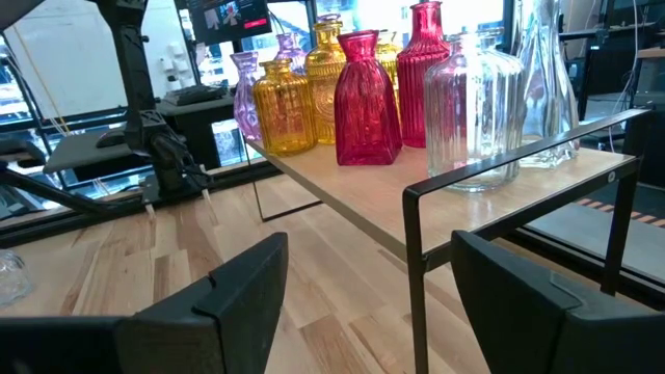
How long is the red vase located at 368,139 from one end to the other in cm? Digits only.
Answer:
11
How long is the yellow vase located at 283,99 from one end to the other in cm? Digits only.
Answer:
10
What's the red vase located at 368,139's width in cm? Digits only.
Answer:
5
